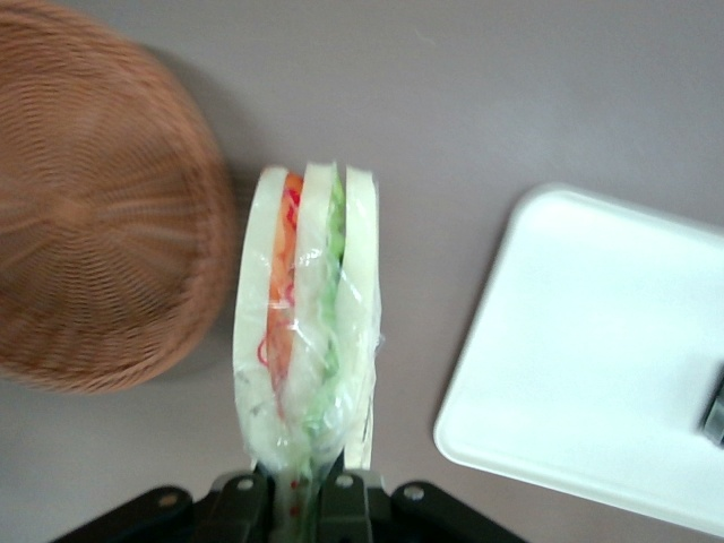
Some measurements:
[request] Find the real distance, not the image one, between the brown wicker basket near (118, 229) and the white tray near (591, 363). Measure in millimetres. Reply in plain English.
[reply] That's roughly 432 millimeters.
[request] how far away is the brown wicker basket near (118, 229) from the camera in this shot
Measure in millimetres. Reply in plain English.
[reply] Estimated at 373 millimeters.
